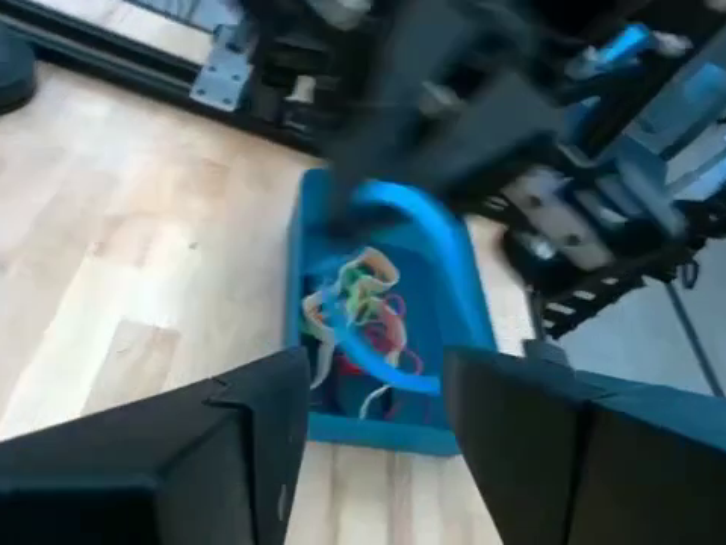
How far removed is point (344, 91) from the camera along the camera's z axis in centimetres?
16.2

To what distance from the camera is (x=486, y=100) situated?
0.144 metres

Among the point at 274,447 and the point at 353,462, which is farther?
the point at 353,462

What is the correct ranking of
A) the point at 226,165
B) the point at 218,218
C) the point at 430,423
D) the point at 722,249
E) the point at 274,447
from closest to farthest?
the point at 274,447
the point at 430,423
the point at 218,218
the point at 226,165
the point at 722,249

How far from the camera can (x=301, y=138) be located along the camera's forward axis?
0.586m

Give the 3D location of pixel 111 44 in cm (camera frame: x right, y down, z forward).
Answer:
(-29.0, -26.3, 54.3)

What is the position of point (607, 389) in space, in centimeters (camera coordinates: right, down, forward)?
(3.3, 1.6, 6.9)

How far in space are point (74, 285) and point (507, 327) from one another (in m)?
0.436

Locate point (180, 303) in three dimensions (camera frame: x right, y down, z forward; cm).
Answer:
(-15.6, 2.6, 40.7)

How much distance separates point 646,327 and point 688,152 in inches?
28.64

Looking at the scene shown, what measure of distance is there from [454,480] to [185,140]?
1.425 feet

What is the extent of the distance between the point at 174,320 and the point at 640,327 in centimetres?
218.8

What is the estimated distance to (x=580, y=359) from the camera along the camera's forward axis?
6.074ft

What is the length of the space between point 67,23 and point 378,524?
0.610 metres

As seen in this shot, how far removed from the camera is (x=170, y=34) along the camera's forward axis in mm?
625

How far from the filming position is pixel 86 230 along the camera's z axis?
1.342ft

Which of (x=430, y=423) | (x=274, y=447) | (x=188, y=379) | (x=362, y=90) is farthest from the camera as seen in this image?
(x=430, y=423)

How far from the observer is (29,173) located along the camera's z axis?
16.43 inches

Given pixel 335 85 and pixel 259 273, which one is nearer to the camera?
pixel 335 85

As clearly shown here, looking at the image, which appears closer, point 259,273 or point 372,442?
point 372,442

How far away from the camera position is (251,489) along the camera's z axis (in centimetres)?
6.2

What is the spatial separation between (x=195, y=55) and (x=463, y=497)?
59.5 cm

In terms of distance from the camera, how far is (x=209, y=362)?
38.6 centimetres
